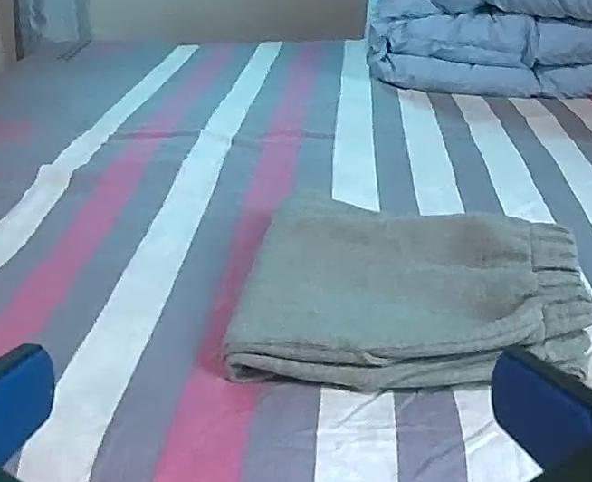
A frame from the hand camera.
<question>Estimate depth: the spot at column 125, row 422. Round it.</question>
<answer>18 inches</answer>
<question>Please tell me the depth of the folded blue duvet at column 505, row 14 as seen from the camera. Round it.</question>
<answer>44 inches</answer>
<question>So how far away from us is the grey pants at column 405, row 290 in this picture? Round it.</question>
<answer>22 inches</answer>
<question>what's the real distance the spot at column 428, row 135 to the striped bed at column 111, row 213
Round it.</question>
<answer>19 inches</answer>
